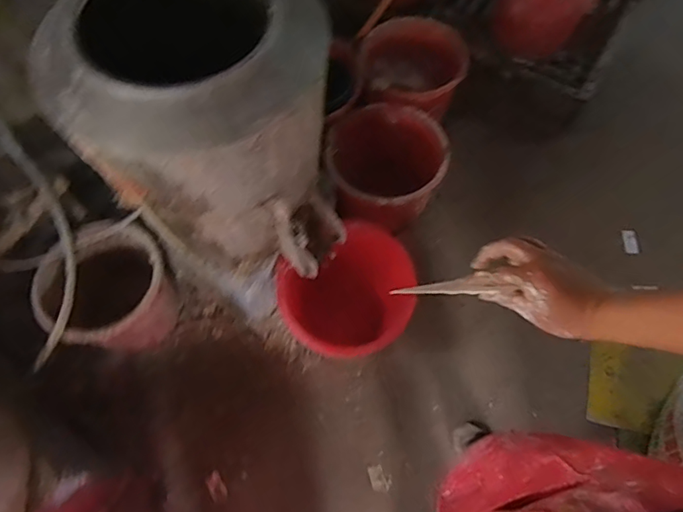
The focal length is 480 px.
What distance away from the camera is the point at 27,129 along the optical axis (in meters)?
1.139

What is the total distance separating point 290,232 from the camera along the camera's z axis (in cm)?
90.1

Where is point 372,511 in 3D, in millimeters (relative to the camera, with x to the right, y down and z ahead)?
(79, 660, 1248)

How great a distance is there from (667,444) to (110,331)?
1.380 meters

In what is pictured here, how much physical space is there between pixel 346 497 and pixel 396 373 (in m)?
0.356

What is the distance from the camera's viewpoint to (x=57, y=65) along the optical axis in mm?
722

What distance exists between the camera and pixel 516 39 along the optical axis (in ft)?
5.870

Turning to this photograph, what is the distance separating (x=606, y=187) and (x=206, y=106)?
5.052 ft

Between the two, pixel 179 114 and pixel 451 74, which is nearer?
pixel 179 114

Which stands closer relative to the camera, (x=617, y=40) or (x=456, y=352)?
(x=456, y=352)

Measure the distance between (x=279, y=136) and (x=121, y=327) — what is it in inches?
29.57

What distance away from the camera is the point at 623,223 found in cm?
173.8

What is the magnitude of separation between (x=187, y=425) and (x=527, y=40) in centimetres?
173.6

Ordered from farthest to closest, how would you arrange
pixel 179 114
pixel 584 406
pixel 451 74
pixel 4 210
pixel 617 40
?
pixel 617 40, pixel 451 74, pixel 584 406, pixel 4 210, pixel 179 114

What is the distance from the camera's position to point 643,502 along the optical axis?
13.88 inches

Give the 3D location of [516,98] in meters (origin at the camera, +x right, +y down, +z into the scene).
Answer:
(0.620, -0.560, 1.714)

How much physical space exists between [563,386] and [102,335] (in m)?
1.259

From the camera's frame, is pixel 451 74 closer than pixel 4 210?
No

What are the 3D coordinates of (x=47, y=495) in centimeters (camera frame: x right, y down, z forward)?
(-59.4, 48.4, 97.6)

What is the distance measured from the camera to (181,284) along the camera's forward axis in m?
1.477

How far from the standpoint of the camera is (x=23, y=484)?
0.928 meters

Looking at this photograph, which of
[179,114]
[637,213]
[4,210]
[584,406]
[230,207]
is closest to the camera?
[179,114]

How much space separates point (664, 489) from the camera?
0.365 m
